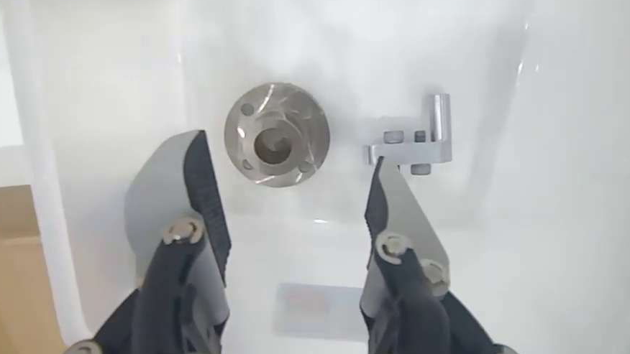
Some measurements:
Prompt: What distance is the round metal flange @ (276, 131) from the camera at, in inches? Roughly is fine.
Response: about 7 in

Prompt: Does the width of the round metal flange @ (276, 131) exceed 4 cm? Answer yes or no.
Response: yes

